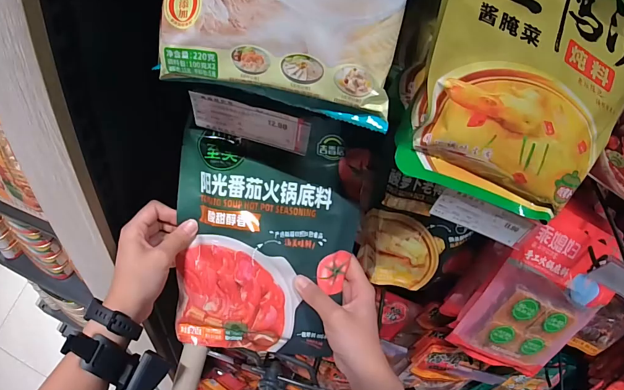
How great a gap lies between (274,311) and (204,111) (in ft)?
0.66

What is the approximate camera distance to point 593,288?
0.39 m

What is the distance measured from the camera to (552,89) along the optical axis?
0.730 ft

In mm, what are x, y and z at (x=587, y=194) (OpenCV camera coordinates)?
(403, -20, 444)

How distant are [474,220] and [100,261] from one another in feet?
1.21

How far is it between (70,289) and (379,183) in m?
0.64

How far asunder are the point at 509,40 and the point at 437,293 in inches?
19.14

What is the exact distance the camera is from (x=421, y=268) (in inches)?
20.87

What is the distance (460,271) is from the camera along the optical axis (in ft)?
1.75

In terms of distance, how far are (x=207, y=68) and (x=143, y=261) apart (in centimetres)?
18.5

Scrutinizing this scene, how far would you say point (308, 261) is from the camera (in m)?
0.37

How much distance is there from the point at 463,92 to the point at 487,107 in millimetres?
19

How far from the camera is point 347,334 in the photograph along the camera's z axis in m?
0.33

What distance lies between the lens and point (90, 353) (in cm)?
26.0

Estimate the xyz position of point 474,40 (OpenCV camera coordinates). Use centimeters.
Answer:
(11.2, -10.7, 22.6)

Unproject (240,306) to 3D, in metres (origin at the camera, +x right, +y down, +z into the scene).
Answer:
(-0.070, 0.110, 0.362)

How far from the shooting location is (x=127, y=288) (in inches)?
11.76

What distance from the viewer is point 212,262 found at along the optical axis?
1.178ft
